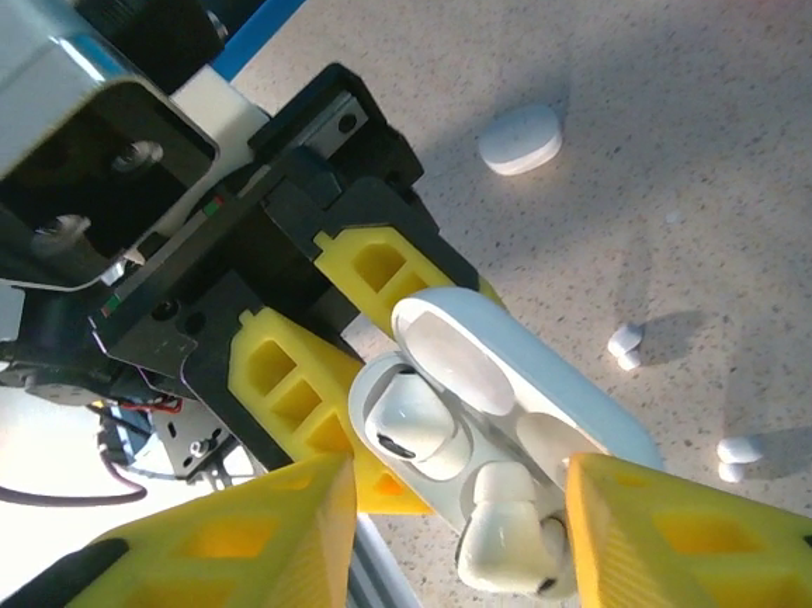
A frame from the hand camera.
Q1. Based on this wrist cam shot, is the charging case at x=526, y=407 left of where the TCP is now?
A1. nope

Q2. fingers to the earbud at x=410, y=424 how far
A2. about 16 millimetres

